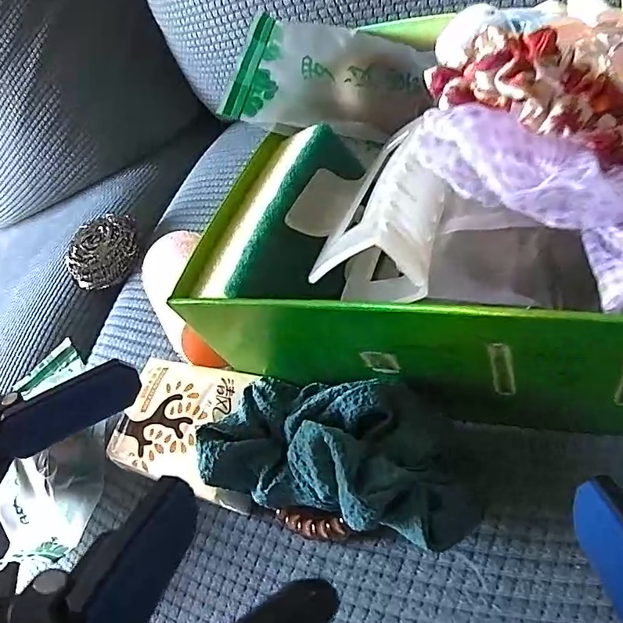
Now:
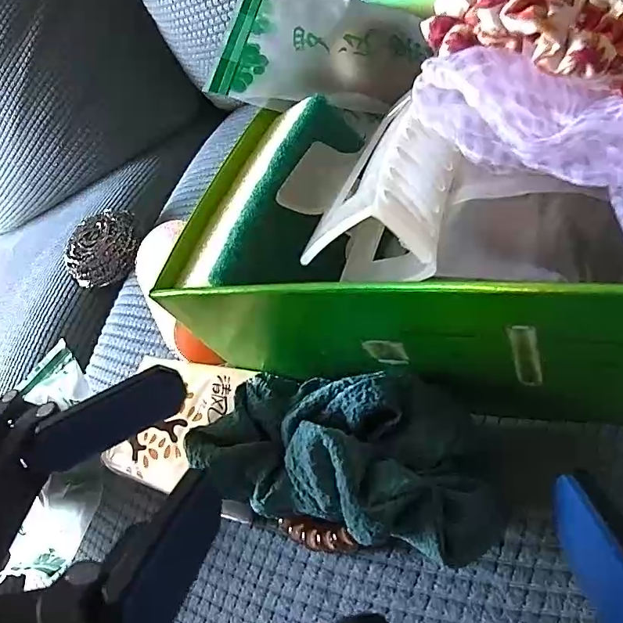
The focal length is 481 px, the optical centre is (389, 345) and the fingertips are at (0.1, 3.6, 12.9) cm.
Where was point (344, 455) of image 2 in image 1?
[343, 450]
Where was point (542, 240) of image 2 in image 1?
[520, 269]
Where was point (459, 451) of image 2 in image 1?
[442, 451]
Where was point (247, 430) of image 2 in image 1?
[253, 427]
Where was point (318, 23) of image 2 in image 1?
[325, 54]
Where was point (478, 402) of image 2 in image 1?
[458, 409]
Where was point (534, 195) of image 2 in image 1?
[515, 228]
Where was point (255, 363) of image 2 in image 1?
[257, 368]
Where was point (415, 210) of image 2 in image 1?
[411, 238]
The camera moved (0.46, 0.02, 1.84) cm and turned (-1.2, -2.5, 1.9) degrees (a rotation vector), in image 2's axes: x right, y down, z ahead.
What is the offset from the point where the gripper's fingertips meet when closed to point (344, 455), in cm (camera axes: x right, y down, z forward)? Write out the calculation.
In image 1: (343, 450)
Lens distortion: small
Without the rotation = (343, 450) rotated by (1.2, 2.5, -1.9) degrees = (368, 440)
Parallax in x = 368 - 344 = 24 px
Pixels from centre = 368 - 389 = -21 px
Depth = (focal length × move right - pixels from centre × move ahead) / parallax = (481 × 0.46 - (-21) × 1.84) / 24 = (221.26 - (-38.64)) / 24 = 259.9 / 24 = 10.8 cm
Right of the camera = (x - centre x) × depth / focal length = (344 - 389) × 10.8 / 481 = -1.0 cm
Down from the camera = (y - centre y) × depth / focal length = (455 - 345) × 10.8 / 481 = 2.5 cm
From the fingertips = (right, down, depth) - fingertips = (-1.0, 2.5, 10.8) - (0.1, 3.6, 12.9) = (-1.1, -1.1, -2.1) cm
If I closed now, would that point be between the fingertips? maybe
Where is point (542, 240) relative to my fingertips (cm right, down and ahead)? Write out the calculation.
In image 1: (520, 269)
Lens distortion: too large to triangulate
Depth ≈ 11.7 cm
Right of the camera ≈ 3.9 cm
Down from the camera ≈ -2.7 cm
From the fingertips = (right, down, depth) - fingertips = (3.9, -2.7, 11.7) - (0.1, 3.6, 12.9) = (3.8, -6.3, -1.2) cm
If I closed now, would that point be between the fingertips? no
